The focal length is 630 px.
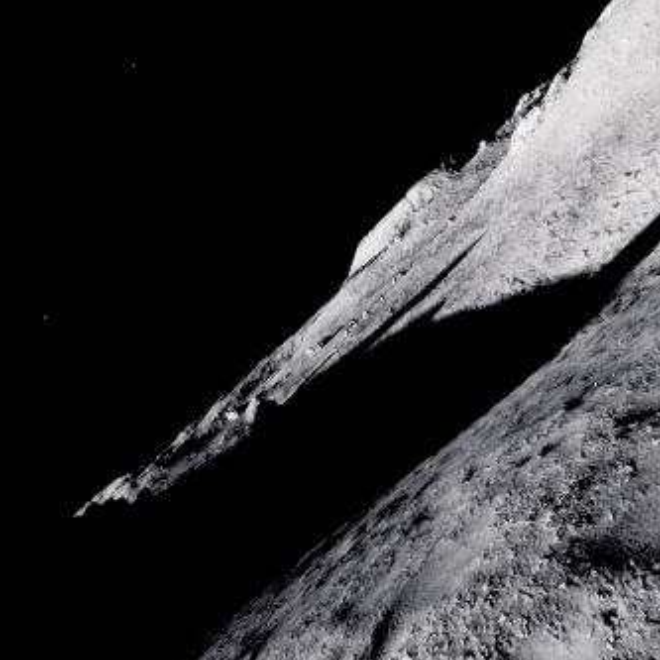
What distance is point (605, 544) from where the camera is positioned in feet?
13.4

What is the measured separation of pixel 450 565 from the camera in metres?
5.94

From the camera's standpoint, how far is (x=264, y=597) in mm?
13889

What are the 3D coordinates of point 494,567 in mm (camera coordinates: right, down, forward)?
(1381, 1993, 5022)

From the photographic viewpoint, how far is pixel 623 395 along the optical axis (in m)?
6.70

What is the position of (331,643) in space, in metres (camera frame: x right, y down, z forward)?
(0.03, 3.44, 6.53)

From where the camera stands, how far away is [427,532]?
316 inches

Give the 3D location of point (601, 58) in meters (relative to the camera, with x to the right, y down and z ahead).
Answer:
(30.27, -29.37, 74.75)

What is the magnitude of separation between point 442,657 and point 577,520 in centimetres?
148

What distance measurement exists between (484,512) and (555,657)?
3.37m

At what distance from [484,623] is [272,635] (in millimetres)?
5764

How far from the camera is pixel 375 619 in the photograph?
6110 millimetres

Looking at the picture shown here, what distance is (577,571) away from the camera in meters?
4.00

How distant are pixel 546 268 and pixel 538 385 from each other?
97.9ft

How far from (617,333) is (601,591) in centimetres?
919

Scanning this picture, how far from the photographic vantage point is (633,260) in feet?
94.1

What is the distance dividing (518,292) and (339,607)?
125 feet

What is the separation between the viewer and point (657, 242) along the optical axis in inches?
1096
